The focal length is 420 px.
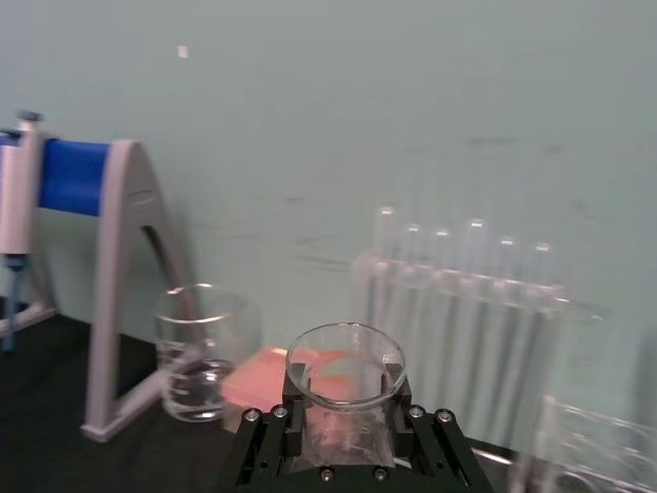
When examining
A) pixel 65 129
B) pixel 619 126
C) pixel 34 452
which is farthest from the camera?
pixel 65 129

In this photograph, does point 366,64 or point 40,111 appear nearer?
point 366,64

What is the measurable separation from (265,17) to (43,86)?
0.33 metres

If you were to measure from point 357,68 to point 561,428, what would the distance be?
34.5cm

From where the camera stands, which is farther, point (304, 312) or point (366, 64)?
point (304, 312)

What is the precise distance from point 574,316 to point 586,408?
8.6 centimetres

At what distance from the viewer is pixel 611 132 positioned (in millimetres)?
301

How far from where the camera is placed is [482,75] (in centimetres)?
32.3

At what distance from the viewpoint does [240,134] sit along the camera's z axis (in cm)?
42.4

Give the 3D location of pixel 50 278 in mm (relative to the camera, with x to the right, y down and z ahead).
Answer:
(-418, 48, 614)

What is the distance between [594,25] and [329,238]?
268 millimetres

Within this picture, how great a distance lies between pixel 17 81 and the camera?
53.3cm

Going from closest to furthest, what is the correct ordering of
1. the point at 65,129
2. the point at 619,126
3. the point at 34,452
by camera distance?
the point at 619,126 < the point at 34,452 < the point at 65,129

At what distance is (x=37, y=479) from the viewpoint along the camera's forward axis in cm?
34.2

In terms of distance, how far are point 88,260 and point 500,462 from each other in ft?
1.83

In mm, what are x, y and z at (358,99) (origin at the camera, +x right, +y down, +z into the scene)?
(26, -130, 366)

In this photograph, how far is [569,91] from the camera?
30.4 centimetres

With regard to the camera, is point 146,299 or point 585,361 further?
point 146,299

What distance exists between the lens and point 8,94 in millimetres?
546

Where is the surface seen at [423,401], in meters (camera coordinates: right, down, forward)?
(0.095, 0.156, 0.413)

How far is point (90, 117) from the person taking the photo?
500 mm

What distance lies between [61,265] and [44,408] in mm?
242

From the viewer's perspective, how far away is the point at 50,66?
1.654 feet
